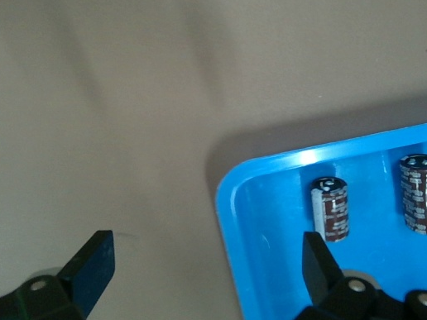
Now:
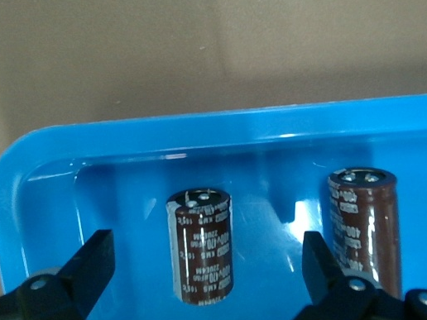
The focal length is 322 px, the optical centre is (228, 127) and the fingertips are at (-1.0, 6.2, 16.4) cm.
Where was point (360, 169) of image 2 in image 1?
[416, 155]
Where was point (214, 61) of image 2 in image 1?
[328, 103]
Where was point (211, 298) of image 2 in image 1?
[341, 237]
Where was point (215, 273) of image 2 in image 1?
[343, 224]
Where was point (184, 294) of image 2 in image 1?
[327, 237]
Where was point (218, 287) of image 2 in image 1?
[345, 231]
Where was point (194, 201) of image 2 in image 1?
[327, 186]
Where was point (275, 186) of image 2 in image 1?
[367, 171]
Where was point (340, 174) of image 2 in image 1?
[406, 160]
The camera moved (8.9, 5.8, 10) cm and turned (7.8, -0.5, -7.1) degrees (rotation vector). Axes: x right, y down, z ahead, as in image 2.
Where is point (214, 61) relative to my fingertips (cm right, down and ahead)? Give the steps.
Same point in image 1: (328, 103)
Lens distortion: small
Without the rotation = (328, 103) rotated by (-7.8, 0.5, 7.1) degrees = (331, 160)
Parallax in x = 331 - 214 = 117 px
Pixels from centre = 331 - 228 = 103 px
Depth = (focal length * move right - pixels from centre * move ahead) / parallax = (322 * 8.9 - 103 * 10) / 117 = (2865.8 - 1030) / 117 = 1835.8 / 117 = 15.7 cm
Right of the camera = (x - centre x) * depth / focal length = (214 - 228) * 15.7 / 322 = -0.7 cm
Down from the camera = (y - centre y) * depth / focal length = (61 - 127) * 15.7 / 322 = -3.2 cm
Offset = (right, down, depth) - fingertips = (-0.7, -3.2, 15.7) - (-1.0, 6.2, 16.4) = (0.3, -9.4, -0.7) cm
If I closed now, would that point be between the fingertips? no
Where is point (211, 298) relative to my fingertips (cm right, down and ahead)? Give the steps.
Same point in image 1: (341, 237)
Lens distortion: small
Without the rotation = (341, 237) rotated by (-7.8, 0.5, 7.1) degrees = (333, 304)
Parallax in x = 333 - 211 = 122 px
Pixels from centre = 333 - 228 = 105 px
Depth = (focal length * move right - pixels from centre * move ahead) / parallax = (322 * 8.9 - 105 * 10) / 122 = (2865.8 - 1050) / 122 = 1815.8 / 122 = 14.9 cm
Right of the camera = (x - centre x) * depth / focal length = (211 - 228) * 14.9 / 322 = -0.8 cm
Down from the camera = (y - centre y) * depth / focal length = (298 - 127) * 14.9 / 322 = 7.9 cm
Offset = (right, down, depth) - fingertips = (-0.8, 7.9, 14.9) - (-1.0, 6.2, 16.4) = (0.2, 1.7, -1.5) cm
If I closed now, would that point be between the fingertips? maybe
